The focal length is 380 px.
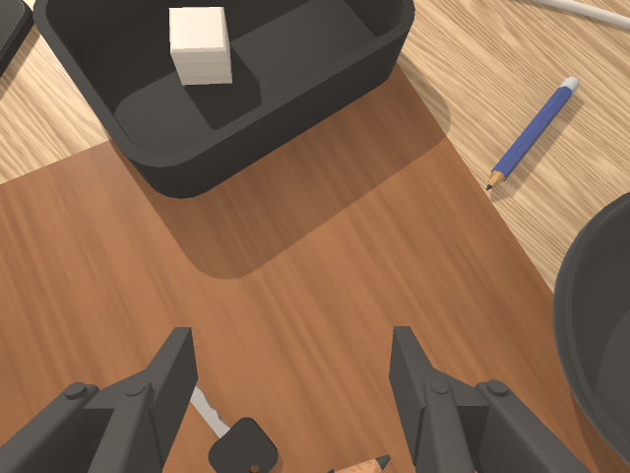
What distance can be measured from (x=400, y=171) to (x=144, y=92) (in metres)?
0.14

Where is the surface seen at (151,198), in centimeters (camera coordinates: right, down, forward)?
(-8.2, -1.9, 19.1)

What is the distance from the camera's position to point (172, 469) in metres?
0.16

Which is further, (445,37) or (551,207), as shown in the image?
(445,37)

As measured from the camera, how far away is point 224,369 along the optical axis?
0.17 m

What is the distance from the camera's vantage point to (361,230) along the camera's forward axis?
0.647 ft

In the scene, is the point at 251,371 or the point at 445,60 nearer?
the point at 251,371

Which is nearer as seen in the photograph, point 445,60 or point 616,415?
point 616,415

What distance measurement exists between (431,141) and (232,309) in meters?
0.14

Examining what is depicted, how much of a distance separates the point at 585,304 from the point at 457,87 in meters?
0.14

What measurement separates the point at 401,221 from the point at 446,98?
8.2cm

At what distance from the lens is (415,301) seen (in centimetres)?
19.0

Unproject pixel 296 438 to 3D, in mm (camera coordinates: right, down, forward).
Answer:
(-8, 89, 169)

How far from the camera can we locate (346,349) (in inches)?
7.13

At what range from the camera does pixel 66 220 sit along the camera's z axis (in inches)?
7.26

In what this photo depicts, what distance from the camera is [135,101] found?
0.658 feet

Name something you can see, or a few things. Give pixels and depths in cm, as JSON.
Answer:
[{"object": "tray", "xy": [259, 73], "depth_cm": 21.2}, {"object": "cube", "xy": [200, 45], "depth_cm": 18.2}, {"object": "pencil", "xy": [533, 132], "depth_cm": 21.2}, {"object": "key", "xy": [235, 441], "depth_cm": 16.4}]

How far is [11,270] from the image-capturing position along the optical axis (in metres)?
0.18
